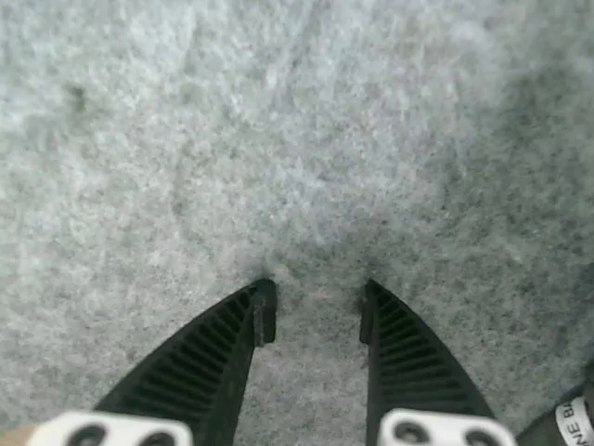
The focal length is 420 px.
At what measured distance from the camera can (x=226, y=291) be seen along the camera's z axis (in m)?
0.113

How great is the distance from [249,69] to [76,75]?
0.038m

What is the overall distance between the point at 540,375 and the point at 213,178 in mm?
113

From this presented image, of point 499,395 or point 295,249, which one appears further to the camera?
point 499,395

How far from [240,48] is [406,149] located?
1.74 inches

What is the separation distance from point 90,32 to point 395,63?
6.6cm

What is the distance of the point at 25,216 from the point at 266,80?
68mm

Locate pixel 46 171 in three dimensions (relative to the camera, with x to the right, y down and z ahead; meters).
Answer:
(-0.061, -0.012, 0.100)

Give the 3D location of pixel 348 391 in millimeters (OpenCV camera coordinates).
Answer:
(13, 51, 127)

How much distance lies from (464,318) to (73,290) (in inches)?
4.21

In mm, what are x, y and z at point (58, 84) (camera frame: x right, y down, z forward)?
(-55, -31, 93)

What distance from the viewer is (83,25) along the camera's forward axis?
0.290 feet

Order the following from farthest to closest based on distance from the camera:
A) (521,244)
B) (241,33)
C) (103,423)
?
(521,244) > (241,33) > (103,423)

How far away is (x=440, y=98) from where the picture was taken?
0.097m

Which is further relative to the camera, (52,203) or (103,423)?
(52,203)

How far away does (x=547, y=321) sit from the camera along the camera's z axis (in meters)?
0.120

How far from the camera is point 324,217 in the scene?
10.6cm

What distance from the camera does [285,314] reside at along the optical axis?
11.7cm

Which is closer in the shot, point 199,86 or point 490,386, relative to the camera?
point 199,86

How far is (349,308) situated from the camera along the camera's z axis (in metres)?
0.117

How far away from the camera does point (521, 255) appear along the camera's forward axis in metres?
0.112

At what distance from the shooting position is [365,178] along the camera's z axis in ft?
0.338

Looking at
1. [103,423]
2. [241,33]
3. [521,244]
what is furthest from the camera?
[521,244]
